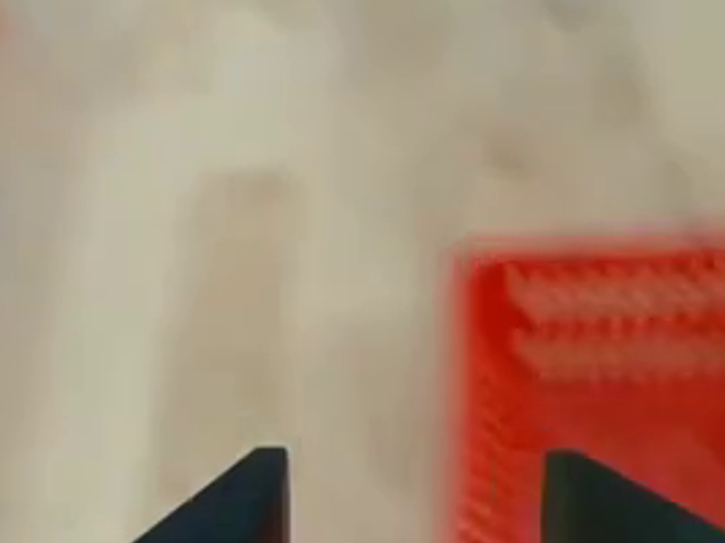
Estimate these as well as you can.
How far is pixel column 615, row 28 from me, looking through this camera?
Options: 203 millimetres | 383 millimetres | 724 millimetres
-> 383 millimetres
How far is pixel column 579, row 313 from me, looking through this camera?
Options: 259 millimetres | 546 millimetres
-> 259 millimetres
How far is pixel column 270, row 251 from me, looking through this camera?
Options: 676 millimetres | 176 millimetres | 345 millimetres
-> 345 millimetres
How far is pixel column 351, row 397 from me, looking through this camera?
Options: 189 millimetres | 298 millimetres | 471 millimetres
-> 298 millimetres
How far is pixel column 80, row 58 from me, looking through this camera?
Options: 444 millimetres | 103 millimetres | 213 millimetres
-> 444 millimetres
